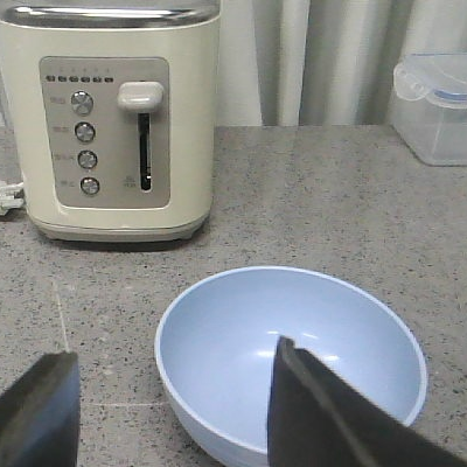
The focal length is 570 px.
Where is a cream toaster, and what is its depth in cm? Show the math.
Position in the image: (111, 81)
Edge pixels: (13, 120), (214, 120)
Apparent span = 214 - 13 = 201 px
True span ≈ 14.0 cm
Distance = focal length * true span / apparent span = 570 * 14.0 / 201 = 39.7 cm
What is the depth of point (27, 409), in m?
0.089
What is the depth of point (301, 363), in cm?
10.7
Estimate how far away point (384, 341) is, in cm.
31.3
